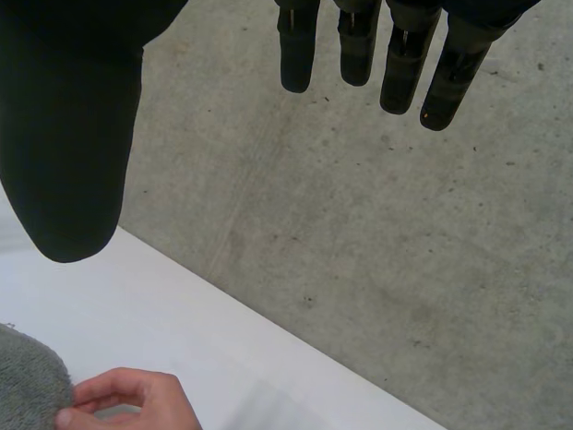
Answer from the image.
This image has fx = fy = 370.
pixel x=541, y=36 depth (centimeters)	54.9
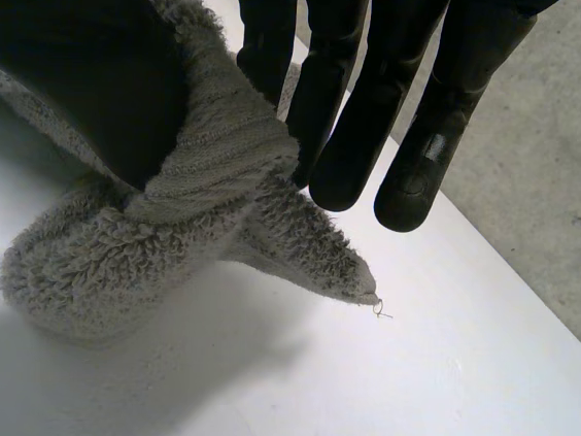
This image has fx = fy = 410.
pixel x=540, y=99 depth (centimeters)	54.4
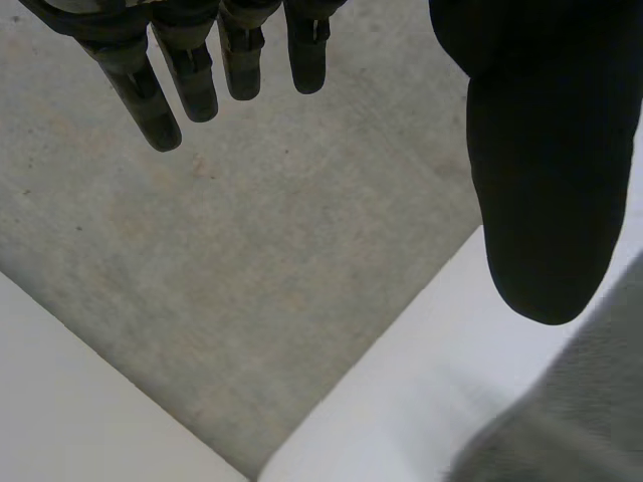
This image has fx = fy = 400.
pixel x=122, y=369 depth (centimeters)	62.2
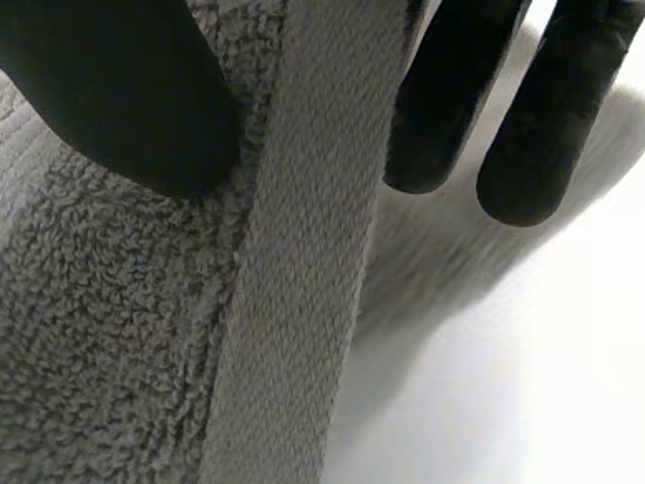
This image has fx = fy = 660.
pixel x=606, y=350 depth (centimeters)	27.9
